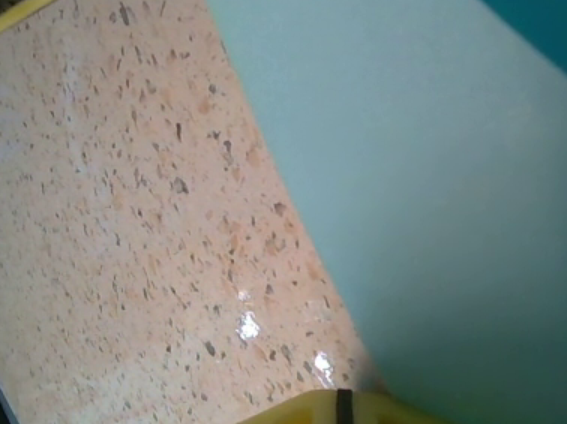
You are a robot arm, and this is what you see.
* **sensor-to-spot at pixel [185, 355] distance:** 5.7 inches.
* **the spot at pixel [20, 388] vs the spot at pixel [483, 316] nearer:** The spot at pixel [483, 316].
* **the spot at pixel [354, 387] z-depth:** 3.7 inches.
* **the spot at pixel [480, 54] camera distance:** 2.3 inches.
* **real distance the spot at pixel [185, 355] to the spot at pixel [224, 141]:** 2.4 inches.
